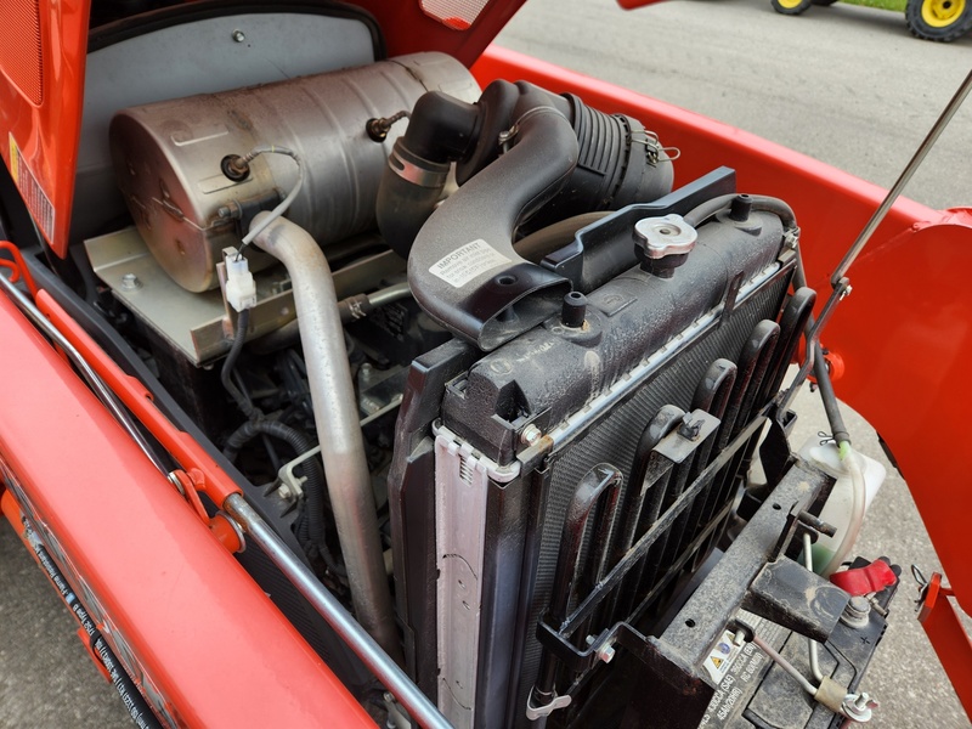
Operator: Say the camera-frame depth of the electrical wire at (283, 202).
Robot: 110.1 centimeters
